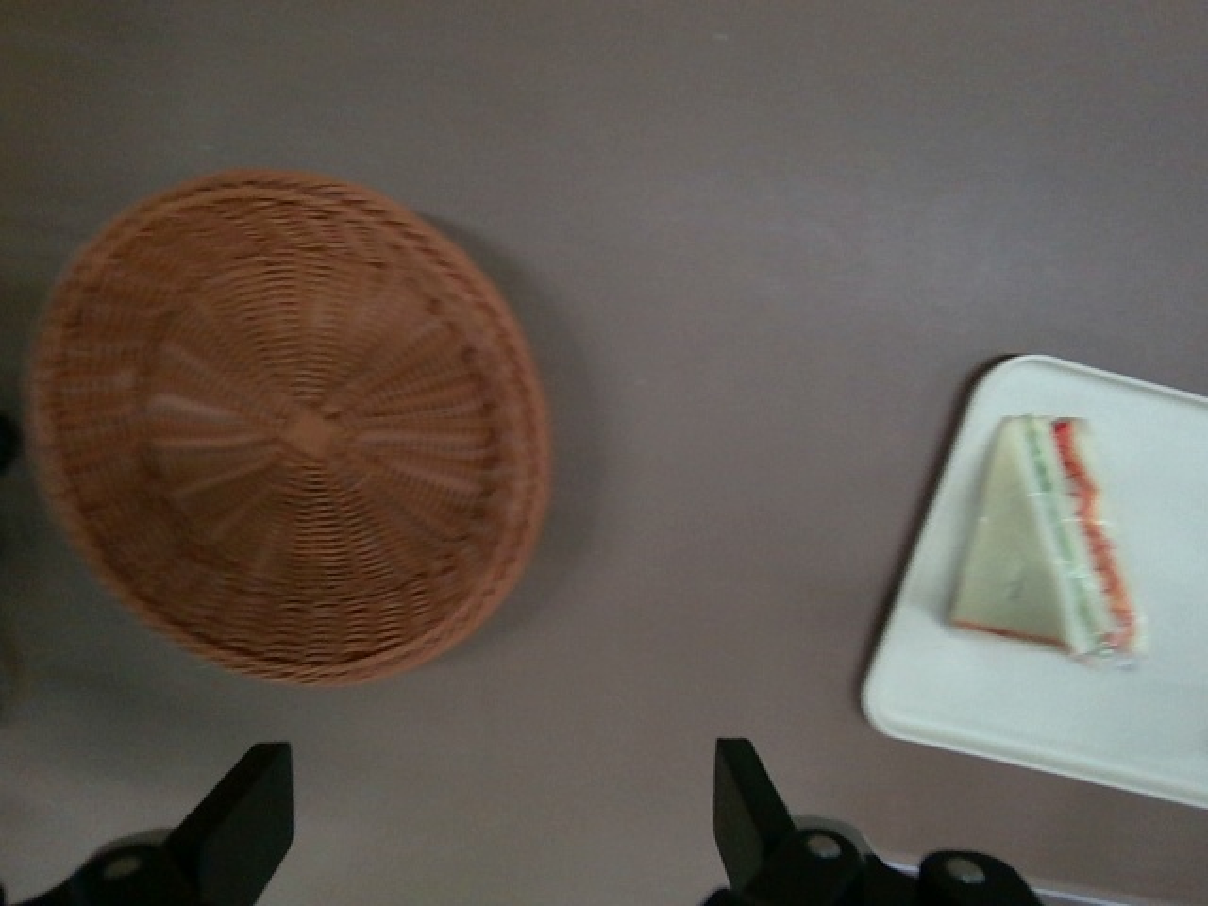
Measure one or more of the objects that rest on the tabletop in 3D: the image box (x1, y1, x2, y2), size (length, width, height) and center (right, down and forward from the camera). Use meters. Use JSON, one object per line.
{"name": "brown wicker basket", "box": [30, 172, 549, 683], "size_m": [0.288, 0.271, 0.053], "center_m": [-0.172, -0.011, 0.434]}

